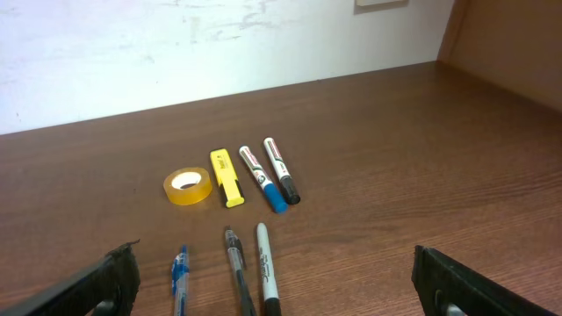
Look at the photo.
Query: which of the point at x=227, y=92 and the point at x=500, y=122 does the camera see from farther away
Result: point at x=227, y=92
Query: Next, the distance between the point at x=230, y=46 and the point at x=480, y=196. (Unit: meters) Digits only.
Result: 0.475
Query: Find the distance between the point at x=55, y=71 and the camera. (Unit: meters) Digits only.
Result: 0.505
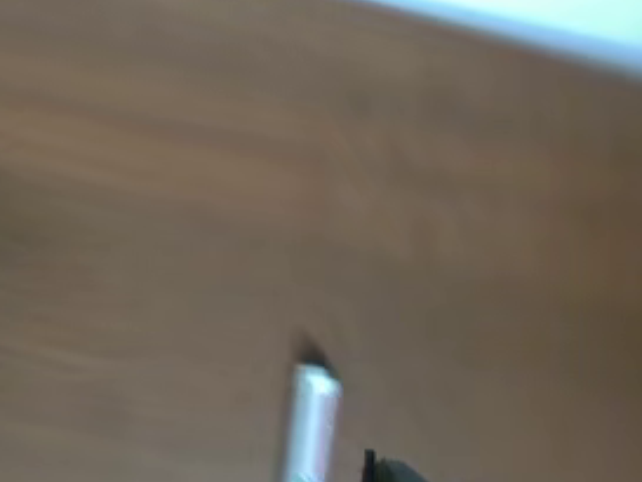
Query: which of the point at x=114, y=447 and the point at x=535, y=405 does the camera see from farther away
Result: point at x=535, y=405
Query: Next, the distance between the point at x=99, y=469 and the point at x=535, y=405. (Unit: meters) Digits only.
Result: 0.238
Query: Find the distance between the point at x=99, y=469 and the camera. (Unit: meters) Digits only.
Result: 0.368
